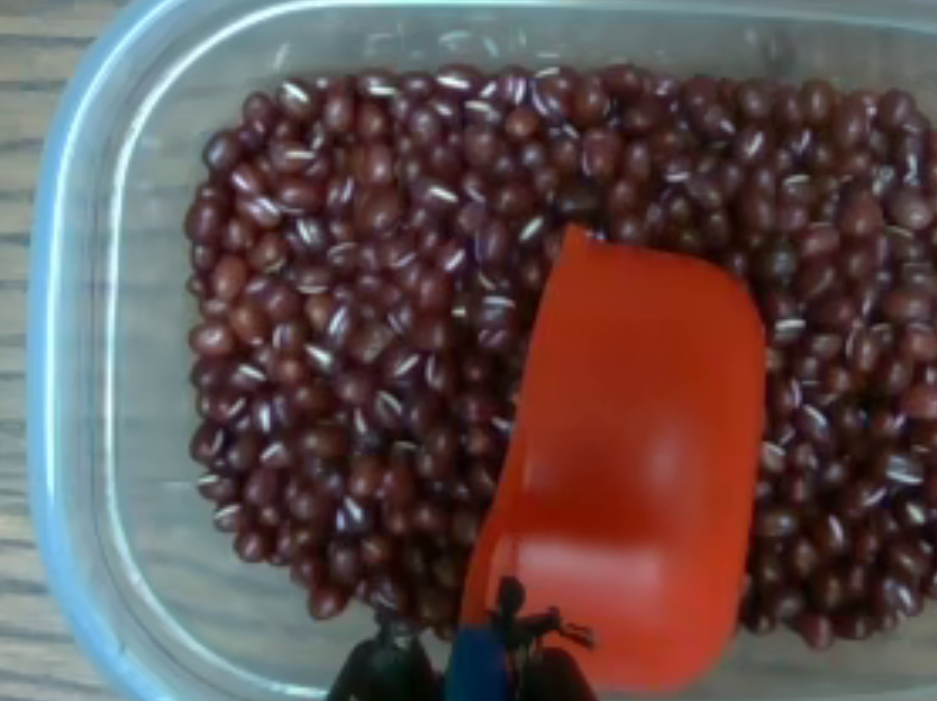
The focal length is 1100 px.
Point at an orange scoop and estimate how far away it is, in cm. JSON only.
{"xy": [621, 510], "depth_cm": 13.5}
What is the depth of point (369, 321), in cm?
17.0
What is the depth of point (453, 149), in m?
0.172
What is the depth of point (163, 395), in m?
0.196
